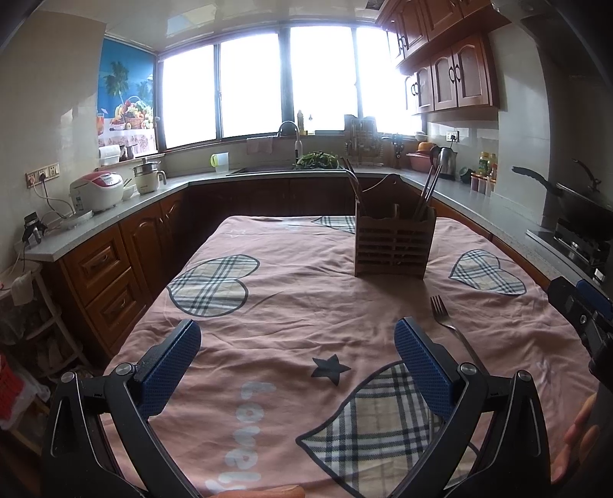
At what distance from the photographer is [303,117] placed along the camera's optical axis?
1.752 metres

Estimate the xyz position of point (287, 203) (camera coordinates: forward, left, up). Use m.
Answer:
(1.501, 0.046, 0.307)

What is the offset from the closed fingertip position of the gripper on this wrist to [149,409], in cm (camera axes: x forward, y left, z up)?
(-7.3, 5.1, -2.1)

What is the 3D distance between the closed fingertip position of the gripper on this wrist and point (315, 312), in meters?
0.225

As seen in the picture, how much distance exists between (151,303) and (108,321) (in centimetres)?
33.6

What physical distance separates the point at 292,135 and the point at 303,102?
0.415m

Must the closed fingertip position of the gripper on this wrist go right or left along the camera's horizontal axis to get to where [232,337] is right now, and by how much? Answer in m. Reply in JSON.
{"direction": "left", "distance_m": 0.084}

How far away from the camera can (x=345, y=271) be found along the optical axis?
1.481 feet

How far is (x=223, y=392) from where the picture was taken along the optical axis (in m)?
0.220

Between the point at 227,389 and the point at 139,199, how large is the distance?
126.5cm

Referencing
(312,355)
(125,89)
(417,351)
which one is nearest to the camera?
(417,351)

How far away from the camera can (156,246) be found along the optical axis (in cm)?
116.5

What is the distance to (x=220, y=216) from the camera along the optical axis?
1565 millimetres

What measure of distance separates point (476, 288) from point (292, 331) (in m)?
0.358

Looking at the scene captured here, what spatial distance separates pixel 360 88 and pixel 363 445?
234.5 centimetres

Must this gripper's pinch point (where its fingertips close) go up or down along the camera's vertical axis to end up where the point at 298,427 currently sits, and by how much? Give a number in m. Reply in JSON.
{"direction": "down", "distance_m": 0.137}

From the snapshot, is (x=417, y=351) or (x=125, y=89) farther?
(x=125, y=89)

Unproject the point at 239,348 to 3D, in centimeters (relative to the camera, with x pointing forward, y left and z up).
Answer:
(27.6, 7.1, -12.3)

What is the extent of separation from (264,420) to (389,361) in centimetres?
16.0

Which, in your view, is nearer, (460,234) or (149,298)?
(460,234)

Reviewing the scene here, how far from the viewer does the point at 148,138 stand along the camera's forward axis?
1.796m

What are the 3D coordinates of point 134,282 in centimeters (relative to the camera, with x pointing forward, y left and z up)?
(97.5, 79.6, -15.2)

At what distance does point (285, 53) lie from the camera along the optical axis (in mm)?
1619

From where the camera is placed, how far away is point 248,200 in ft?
4.937

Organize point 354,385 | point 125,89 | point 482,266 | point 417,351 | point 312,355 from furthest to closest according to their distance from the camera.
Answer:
point 125,89 > point 482,266 > point 312,355 > point 354,385 > point 417,351

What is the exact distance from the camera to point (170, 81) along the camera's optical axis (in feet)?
5.661
